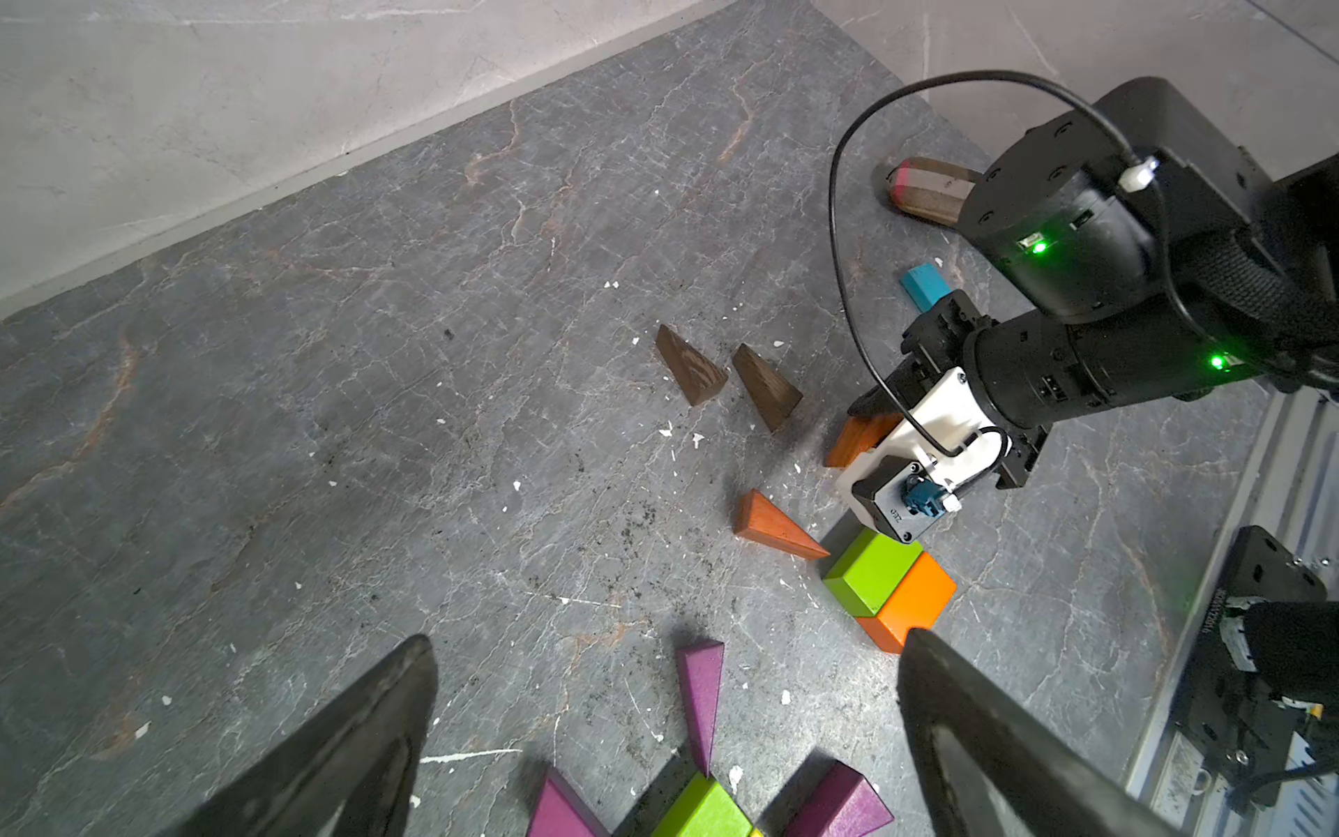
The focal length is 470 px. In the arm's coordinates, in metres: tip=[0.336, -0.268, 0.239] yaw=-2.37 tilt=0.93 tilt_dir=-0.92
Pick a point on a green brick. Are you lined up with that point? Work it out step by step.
Green brick: pixel (872, 568)
Where the gripper would land, going straight down: (611, 650)
Offset right in the image: about 0.168 m
Offset up in the image: about 0.045 m
Image right, in the arm's axes = (cos(yaw), sin(yaw)) = (cos(-2.37), sin(-2.37)) = (-0.717, -0.697)
Image up, in the arm's axes = (-sin(yaw), cos(yaw)) = (0.697, -0.717)
Move = offset right * image right + offset up * image up = 0.168 * (-0.717, -0.697) + 0.045 * (0.697, -0.717) = (-0.089, -0.149) m
New position = tip + move = (0.336, -0.268) + (-0.089, -0.149) = (0.247, -0.417) m
Distance to move = sqrt((-0.089)^2 + (-0.149)^2) = 0.174 m
Lined up (within 0.02 m)? 0.174 >= 0.02, so no
